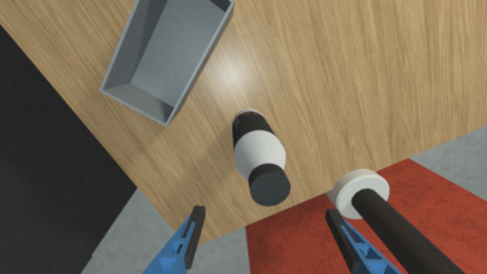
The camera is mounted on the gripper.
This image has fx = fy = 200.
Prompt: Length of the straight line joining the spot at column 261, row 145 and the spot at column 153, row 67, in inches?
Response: 7 inches

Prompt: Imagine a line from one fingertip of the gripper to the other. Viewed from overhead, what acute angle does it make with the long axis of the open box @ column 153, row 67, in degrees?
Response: 57°

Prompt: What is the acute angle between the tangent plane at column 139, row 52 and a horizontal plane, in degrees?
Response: 90°

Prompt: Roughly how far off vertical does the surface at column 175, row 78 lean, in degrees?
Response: 90°

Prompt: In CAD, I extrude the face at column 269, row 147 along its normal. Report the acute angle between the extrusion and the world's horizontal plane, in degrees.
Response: 21°

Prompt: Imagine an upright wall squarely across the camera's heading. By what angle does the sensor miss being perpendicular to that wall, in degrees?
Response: 22°

